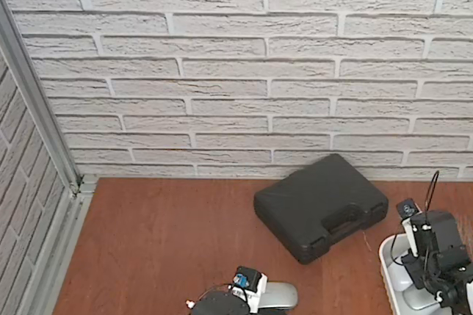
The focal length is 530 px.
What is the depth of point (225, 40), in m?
1.002
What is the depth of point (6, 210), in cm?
99.8
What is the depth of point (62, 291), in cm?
104.4
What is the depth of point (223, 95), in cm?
109.7
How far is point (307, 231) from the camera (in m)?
1.077
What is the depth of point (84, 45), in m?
1.005
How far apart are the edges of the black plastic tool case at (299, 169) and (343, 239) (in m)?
0.195
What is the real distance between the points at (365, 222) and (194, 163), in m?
0.426
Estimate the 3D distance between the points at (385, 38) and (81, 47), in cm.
57.5
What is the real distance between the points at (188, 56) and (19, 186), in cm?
41.9
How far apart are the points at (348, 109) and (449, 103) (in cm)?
21.2
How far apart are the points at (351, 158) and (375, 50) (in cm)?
27.4
